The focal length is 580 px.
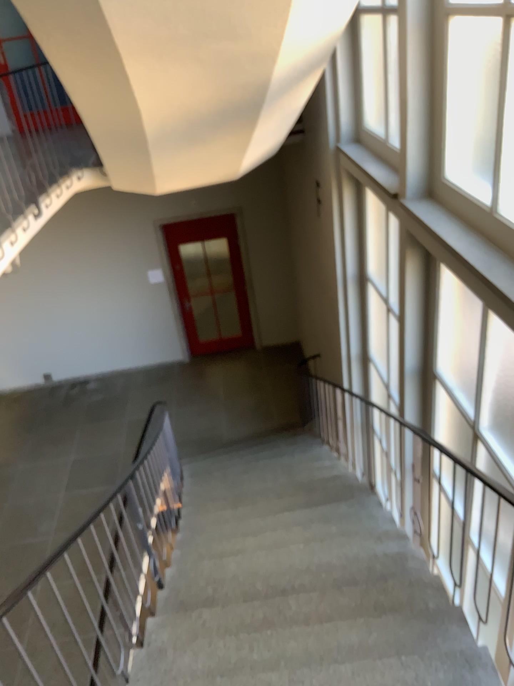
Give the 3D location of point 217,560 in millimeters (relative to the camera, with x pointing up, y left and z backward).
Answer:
(-1485, 258, -3812)

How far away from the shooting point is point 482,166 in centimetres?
263

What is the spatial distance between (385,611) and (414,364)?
1.64m

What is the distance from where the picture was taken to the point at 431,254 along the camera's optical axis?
10.7ft

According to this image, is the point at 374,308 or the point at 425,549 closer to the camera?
the point at 425,549

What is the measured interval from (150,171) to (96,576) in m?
3.16

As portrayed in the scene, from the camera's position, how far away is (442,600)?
2.91 metres

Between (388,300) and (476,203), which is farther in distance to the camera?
(388,300)

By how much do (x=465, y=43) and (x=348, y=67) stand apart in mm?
1843

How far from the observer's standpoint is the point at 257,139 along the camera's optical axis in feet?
14.4

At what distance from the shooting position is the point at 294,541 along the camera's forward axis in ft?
12.9

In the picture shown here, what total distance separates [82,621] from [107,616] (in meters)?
0.34

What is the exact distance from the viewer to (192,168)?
15.6ft

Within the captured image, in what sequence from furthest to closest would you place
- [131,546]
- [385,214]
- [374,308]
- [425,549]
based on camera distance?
[374,308]
[385,214]
[425,549]
[131,546]

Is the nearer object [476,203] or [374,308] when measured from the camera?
[476,203]

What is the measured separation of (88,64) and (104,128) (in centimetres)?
87

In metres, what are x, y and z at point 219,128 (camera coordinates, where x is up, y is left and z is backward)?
(1.38, 0.24, -3.84)

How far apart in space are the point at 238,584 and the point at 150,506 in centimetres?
70

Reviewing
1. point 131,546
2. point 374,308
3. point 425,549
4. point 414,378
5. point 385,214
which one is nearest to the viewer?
point 131,546

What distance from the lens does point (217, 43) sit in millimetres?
2662

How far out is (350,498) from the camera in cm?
473

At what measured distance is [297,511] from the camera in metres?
4.53

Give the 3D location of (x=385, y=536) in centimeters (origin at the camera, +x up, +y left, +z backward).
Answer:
(-135, -87, -388)
